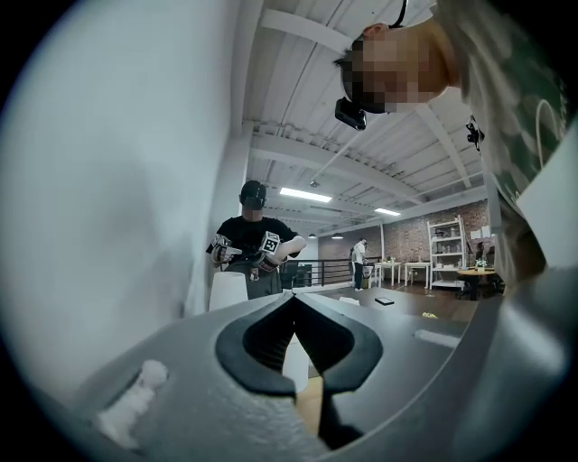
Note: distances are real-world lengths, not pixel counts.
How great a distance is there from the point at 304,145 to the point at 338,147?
62.5cm

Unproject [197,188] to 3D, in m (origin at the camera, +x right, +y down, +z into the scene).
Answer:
(-0.626, -0.284, 0.791)

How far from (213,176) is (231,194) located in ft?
0.960

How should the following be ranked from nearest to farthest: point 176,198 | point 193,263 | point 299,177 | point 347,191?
point 176,198, point 193,263, point 299,177, point 347,191

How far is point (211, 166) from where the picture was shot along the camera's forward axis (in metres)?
1.012

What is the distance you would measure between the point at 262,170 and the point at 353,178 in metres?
2.065

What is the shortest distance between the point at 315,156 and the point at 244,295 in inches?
92.00

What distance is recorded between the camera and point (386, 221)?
4813mm

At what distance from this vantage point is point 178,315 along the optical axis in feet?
1.732

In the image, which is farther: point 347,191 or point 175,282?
point 347,191

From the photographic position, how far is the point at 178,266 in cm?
59.3

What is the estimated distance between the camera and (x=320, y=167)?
2.246m

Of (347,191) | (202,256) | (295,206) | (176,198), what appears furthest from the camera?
(295,206)

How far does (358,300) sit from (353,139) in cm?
189.6

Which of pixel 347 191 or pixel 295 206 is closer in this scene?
pixel 347 191

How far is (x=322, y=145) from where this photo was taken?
7.110 ft

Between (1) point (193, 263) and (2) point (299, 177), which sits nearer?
(1) point (193, 263)

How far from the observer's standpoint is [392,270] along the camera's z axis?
164.94 inches

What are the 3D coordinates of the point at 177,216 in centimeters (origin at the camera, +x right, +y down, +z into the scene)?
(-57.0, -7.2, 57.1)

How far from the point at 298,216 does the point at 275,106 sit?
3524 millimetres

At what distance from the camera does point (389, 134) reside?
5.469 ft

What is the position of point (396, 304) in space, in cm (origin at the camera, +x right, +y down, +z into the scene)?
(95.8, 67.2, 95.3)

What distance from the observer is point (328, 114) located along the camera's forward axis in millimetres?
1512
